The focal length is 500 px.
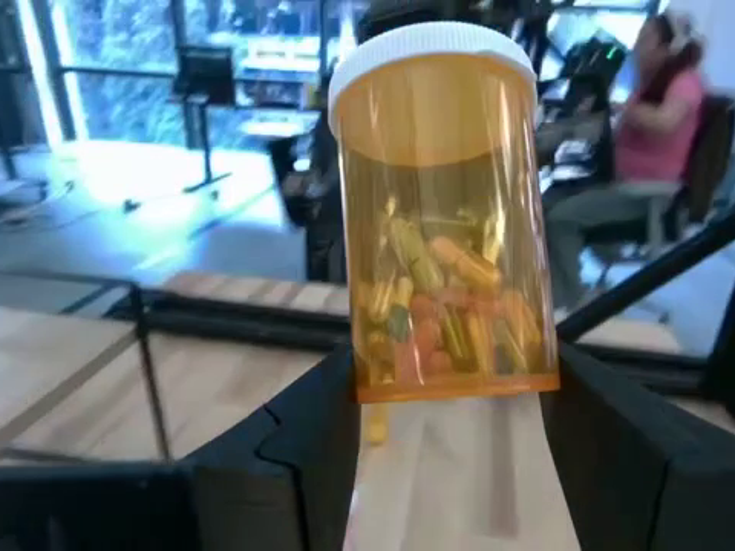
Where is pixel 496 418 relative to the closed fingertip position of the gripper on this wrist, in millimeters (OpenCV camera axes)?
(116, 127, 390)

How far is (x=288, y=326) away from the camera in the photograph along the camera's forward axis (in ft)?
2.079

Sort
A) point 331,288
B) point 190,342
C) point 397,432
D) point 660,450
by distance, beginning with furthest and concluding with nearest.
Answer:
point 331,288 > point 190,342 > point 397,432 > point 660,450

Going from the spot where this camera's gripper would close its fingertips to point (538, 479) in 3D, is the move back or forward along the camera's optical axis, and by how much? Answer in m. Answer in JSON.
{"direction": "forward", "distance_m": 0.317}

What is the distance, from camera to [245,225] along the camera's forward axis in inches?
135.16

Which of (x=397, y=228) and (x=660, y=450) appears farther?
(x=397, y=228)

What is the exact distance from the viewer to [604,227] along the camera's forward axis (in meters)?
1.922

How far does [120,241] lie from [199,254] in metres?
0.542

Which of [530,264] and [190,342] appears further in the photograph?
[190,342]

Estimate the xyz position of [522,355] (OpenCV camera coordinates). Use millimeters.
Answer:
(28, 15, 88)

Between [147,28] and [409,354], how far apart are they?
4.675m

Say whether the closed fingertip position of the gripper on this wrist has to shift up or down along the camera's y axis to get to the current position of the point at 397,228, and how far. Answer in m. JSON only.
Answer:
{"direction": "up", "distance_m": 0.029}

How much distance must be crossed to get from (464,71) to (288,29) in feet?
13.553

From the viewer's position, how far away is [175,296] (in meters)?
0.700

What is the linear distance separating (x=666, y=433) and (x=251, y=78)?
418.9 cm

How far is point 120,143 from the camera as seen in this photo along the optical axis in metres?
4.355

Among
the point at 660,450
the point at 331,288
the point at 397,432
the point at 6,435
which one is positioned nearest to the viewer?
the point at 660,450

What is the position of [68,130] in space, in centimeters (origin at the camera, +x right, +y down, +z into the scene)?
(-253.3, -122.9, 436.1)

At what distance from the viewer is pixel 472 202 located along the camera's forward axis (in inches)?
3.68

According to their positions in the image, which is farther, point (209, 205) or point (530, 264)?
point (209, 205)

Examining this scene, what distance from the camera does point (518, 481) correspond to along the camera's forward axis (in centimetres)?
42.3

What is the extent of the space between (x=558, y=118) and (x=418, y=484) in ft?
1.037

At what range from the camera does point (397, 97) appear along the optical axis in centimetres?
9.8

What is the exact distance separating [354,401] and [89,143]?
5.066m

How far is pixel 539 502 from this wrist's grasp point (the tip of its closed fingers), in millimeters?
361

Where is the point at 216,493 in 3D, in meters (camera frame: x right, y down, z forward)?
(-0.013, 0.018, 0.042)

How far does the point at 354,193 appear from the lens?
10.4 cm
